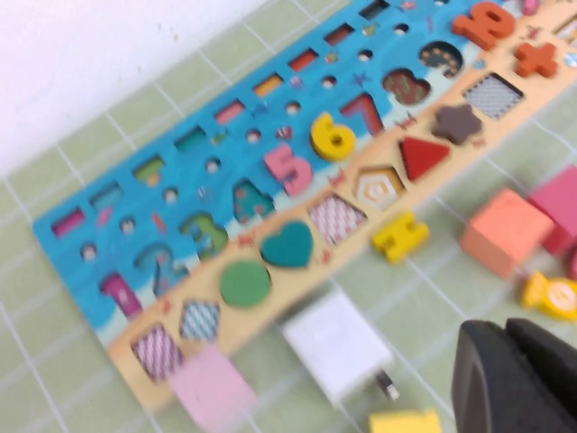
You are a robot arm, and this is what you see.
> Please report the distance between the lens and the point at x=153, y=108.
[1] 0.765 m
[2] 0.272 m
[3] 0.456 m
[3] 0.456 m
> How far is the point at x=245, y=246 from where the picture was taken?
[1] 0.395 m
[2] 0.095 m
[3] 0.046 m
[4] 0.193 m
[1] 0.395 m
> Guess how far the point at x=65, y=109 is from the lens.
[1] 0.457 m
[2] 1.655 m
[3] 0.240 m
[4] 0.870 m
[1] 0.457 m
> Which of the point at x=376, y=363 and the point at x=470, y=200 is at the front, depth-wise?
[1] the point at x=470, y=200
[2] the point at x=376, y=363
[2] the point at x=376, y=363
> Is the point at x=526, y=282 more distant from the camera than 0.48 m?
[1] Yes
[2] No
[2] No
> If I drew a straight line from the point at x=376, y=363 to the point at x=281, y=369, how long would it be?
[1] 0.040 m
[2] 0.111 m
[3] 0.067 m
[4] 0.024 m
[3] 0.067 m
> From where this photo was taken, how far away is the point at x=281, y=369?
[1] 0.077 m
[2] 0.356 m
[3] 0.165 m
[2] 0.356 m
